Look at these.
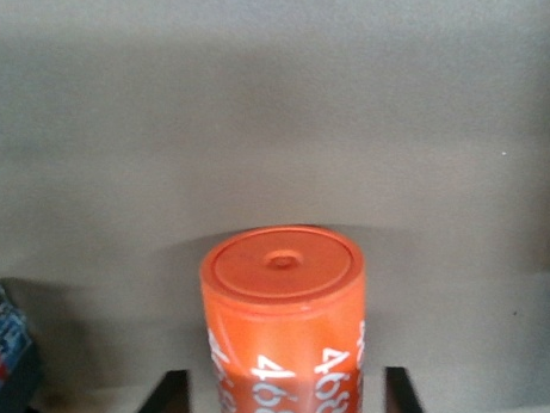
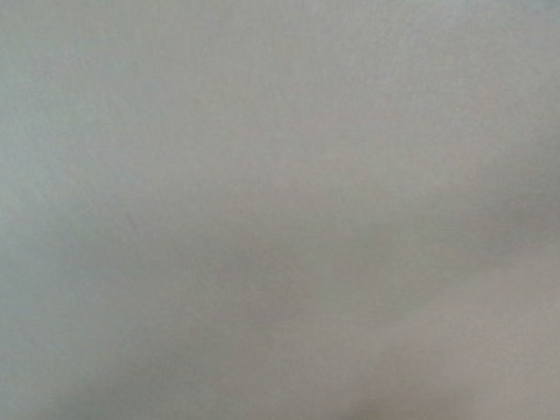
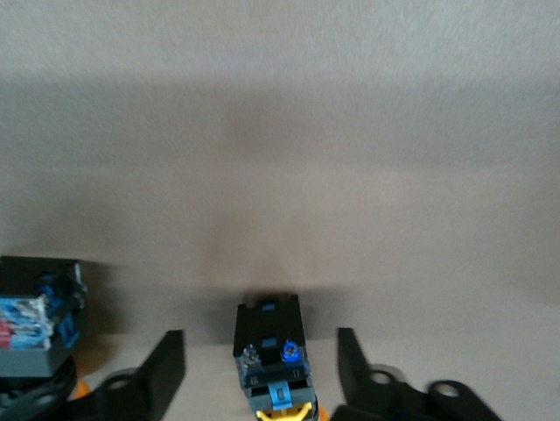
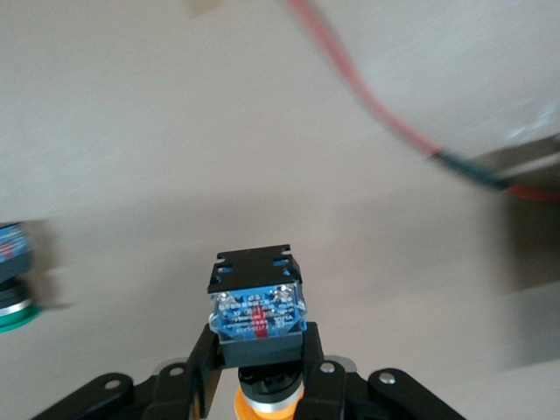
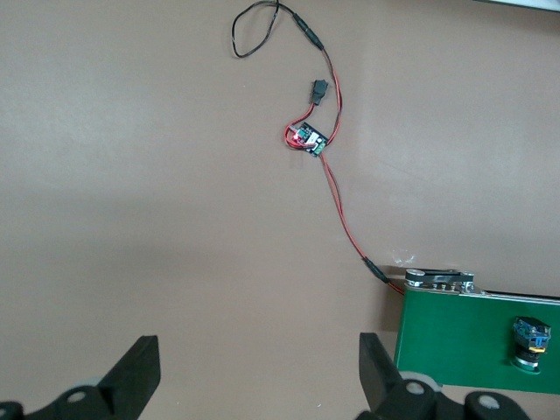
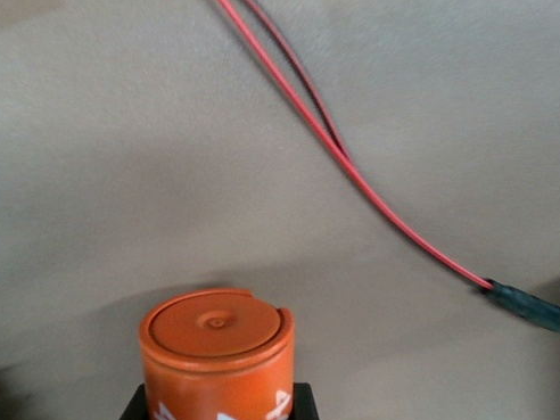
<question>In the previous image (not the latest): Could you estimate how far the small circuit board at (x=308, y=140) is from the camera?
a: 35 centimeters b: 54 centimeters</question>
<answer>b</answer>
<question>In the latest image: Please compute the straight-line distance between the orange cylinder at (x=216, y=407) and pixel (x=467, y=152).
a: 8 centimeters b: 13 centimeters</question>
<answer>b</answer>
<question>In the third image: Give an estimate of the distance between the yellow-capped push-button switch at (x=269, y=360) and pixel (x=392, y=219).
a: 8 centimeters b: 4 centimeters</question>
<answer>a</answer>
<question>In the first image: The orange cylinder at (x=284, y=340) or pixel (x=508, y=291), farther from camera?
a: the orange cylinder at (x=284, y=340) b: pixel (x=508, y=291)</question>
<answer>b</answer>
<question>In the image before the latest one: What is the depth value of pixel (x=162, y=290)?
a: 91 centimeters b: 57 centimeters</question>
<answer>b</answer>
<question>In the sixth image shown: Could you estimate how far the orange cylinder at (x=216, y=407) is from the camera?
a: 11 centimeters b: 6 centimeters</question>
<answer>a</answer>
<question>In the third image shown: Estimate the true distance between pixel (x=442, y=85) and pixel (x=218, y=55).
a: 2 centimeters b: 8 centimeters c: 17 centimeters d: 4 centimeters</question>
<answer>b</answer>
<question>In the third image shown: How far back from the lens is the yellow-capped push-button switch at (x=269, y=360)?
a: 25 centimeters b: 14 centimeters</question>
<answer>b</answer>
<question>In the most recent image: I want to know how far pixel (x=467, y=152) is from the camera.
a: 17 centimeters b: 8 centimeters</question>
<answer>a</answer>
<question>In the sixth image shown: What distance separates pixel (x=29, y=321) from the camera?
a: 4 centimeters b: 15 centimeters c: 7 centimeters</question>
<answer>b</answer>
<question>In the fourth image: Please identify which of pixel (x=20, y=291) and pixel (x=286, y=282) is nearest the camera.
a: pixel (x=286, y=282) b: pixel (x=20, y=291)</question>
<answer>a</answer>
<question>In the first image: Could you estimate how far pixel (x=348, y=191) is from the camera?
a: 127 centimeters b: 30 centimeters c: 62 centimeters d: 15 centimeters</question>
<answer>d</answer>
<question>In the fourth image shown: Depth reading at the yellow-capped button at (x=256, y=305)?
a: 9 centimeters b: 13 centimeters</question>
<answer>b</answer>
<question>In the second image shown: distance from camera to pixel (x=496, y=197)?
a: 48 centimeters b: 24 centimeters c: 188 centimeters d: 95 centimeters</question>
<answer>b</answer>
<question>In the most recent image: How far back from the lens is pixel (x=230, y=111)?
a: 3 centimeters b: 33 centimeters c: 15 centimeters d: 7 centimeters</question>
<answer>c</answer>
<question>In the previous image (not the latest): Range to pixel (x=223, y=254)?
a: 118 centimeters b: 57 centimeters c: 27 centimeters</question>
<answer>b</answer>
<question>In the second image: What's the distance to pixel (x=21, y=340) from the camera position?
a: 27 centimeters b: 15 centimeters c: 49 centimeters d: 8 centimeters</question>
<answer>a</answer>
